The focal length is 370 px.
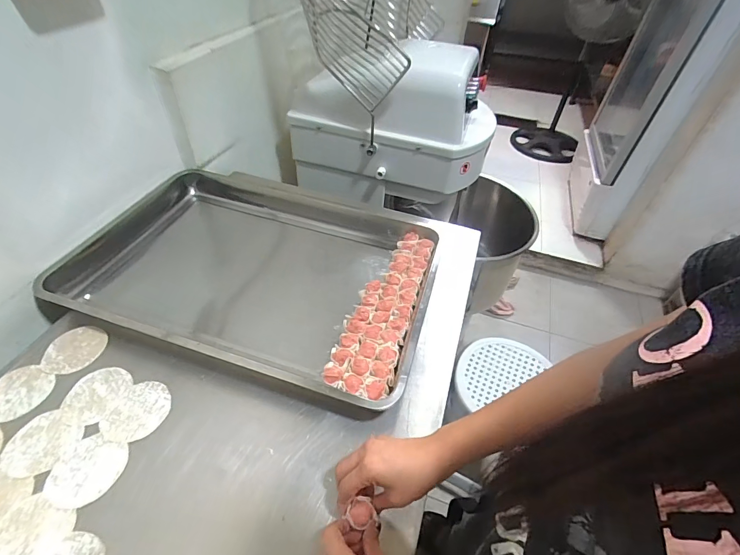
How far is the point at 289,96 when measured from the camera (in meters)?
1.084

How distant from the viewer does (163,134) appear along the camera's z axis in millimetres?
768

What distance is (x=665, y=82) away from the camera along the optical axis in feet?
3.971

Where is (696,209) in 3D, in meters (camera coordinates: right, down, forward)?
(1.184, -0.246, 1.342)

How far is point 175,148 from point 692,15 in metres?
1.521

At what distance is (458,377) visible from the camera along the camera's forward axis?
3.036 ft

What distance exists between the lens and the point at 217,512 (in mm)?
411

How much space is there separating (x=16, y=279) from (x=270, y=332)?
0.410m

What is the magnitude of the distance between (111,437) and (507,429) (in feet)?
1.546

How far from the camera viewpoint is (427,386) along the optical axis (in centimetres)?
53.3

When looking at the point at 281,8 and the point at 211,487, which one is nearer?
the point at 211,487

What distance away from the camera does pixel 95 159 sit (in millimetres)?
681

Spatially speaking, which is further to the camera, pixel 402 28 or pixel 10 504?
pixel 402 28

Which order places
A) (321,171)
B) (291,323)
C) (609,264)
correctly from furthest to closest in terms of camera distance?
1. (609,264)
2. (321,171)
3. (291,323)

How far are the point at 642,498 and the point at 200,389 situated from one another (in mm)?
500

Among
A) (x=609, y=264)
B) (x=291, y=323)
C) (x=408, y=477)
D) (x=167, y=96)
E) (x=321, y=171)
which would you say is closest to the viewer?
(x=408, y=477)

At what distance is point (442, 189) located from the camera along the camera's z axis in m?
0.963

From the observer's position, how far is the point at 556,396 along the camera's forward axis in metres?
0.358

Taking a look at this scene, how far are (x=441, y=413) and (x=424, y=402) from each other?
0.026 metres

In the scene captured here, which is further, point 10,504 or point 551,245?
point 551,245

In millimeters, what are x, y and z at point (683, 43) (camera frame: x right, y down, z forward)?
(981, -732, 1156)

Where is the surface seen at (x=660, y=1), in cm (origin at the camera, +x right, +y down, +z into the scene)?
(108.9, -103.6, 138.6)

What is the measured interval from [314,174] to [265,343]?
60.9 centimetres
